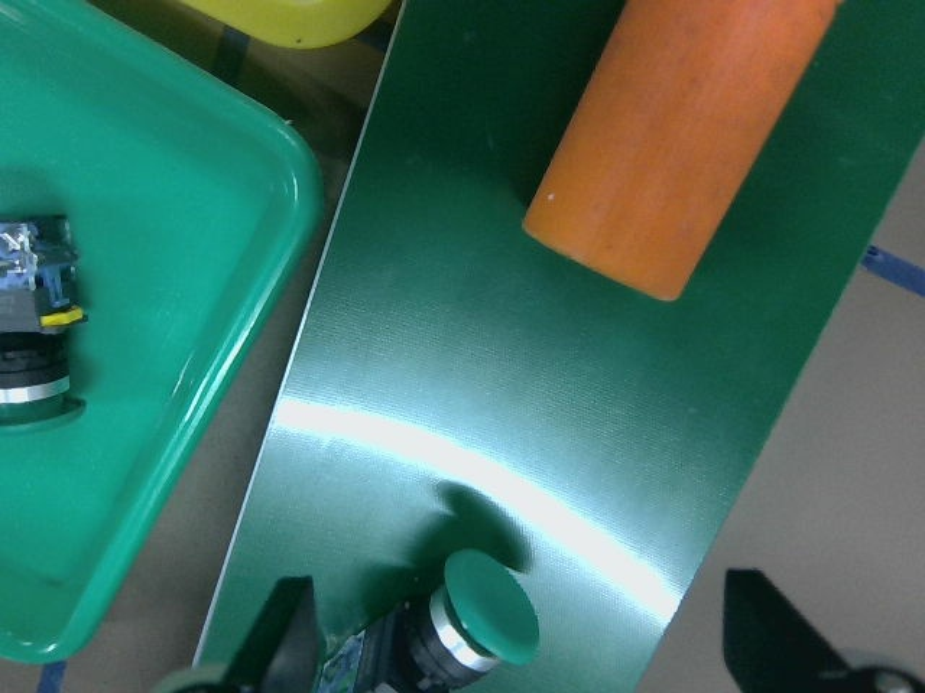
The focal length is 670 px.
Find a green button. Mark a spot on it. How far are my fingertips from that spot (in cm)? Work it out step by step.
Where the fingertips would meet: at (514, 588), depth ≈ 16.0 cm
Green button: at (493, 607), depth ≈ 20.2 cm
Forward = object depth - fingertip depth = 20.2 - 16.0 = 4.2 cm
Right of the fingertips ≈ -0.3 cm
Down from the fingertips ≈ 2.1 cm
Straight-line distance = sqrt(forward^2 + right^2 + down^2) = sqrt(4.2^2 + (-0.3)^2 + 2.1^2) = 4.7 cm
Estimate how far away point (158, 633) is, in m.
0.31
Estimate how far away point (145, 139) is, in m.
0.25
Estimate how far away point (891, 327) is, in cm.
28.1
